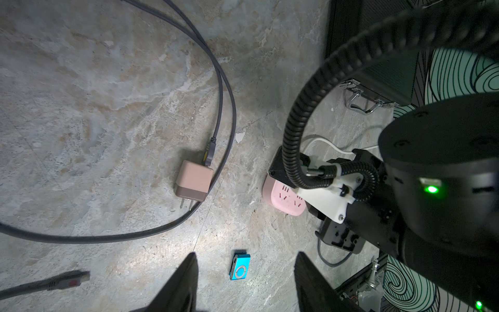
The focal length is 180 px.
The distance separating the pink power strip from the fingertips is 0.22 m.
